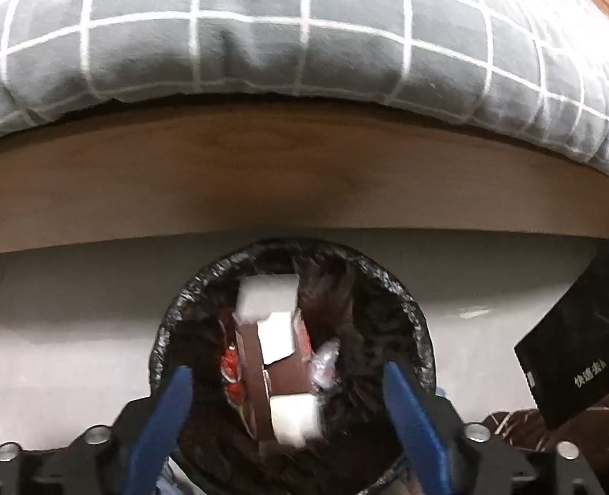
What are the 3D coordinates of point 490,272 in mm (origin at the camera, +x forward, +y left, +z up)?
(675, -413, -45)

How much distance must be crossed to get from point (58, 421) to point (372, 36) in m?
0.682

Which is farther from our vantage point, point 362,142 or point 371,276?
point 371,276

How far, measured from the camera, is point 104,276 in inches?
21.02

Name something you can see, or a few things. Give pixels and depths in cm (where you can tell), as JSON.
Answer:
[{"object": "brown snack carton", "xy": [275, 364]}, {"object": "bin", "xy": [174, 309], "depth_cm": 29.4}]

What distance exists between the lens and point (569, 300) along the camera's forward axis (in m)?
0.134

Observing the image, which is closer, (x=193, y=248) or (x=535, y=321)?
(x=193, y=248)

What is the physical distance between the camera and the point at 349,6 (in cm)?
12.4

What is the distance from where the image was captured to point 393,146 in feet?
0.757

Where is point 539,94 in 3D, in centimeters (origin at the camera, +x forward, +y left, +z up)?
(15.7, -14.4, 9.8)

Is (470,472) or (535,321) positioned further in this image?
(535,321)

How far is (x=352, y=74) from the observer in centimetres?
14.5

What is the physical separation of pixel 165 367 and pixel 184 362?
1.58 inches

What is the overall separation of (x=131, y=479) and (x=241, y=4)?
0.168 meters

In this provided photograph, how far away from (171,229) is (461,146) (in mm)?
269

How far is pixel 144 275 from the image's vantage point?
54.8 centimetres

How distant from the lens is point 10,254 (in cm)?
50.9

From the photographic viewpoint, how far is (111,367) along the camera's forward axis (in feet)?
1.585
